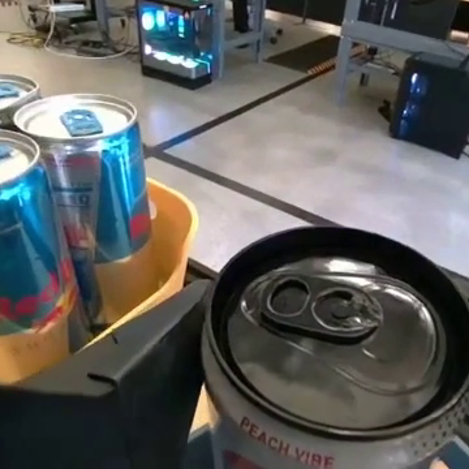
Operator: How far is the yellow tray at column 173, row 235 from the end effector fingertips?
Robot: 0.156m.
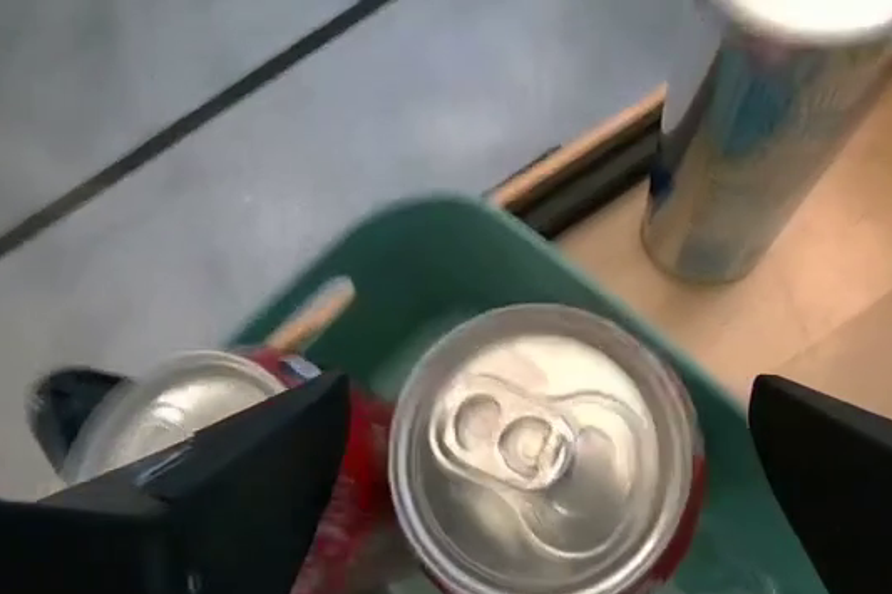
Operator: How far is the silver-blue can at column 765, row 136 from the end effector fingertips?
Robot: 0.094m.
